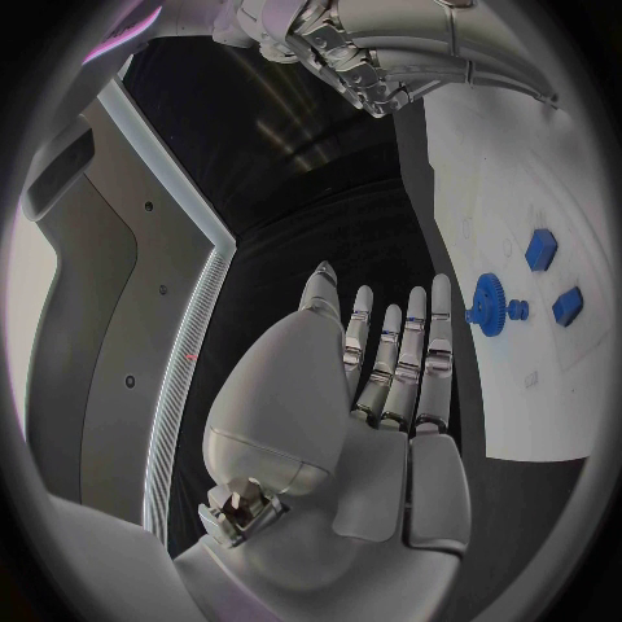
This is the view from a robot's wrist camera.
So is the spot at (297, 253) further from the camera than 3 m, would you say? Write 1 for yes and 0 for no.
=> 0
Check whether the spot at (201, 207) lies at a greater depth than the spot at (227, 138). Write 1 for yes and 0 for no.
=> 1
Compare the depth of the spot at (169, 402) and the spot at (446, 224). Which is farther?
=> The spot at (169, 402).
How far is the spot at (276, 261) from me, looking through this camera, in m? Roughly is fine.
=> 1.2 m.
